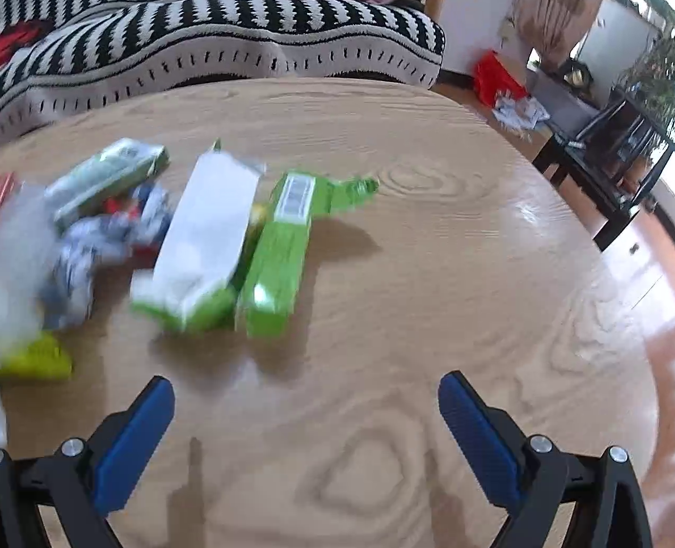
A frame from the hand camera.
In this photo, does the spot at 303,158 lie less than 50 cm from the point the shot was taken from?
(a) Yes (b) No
a

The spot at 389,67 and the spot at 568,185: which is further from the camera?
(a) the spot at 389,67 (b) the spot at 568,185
b

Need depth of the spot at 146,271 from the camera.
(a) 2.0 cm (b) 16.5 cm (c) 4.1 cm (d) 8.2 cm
b

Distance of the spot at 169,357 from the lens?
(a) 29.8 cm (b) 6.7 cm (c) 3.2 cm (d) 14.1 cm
d

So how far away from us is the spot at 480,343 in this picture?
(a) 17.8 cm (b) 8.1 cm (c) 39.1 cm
a

